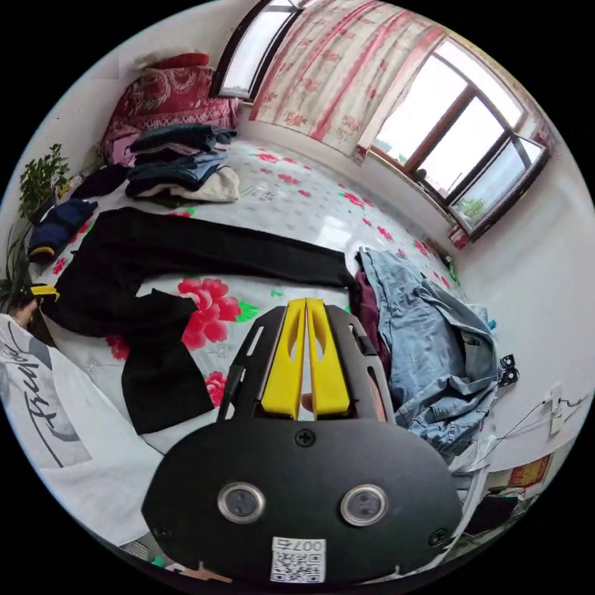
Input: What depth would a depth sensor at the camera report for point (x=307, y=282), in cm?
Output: The camera sees point (x=307, y=282) at a depth of 58.3 cm.
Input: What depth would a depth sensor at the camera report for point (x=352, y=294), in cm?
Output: The camera sees point (x=352, y=294) at a depth of 62.1 cm.
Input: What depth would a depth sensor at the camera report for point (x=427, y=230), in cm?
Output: The camera sees point (x=427, y=230) at a depth of 146.0 cm.
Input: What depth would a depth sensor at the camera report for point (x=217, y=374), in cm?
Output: The camera sees point (x=217, y=374) at a depth of 35.5 cm.
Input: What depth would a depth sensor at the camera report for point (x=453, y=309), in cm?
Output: The camera sees point (x=453, y=309) at a depth of 49.6 cm.
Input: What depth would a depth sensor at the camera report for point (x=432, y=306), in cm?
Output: The camera sees point (x=432, y=306) at a depth of 54.8 cm.
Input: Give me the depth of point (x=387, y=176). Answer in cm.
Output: The camera is separated from point (x=387, y=176) by 120.5 cm.
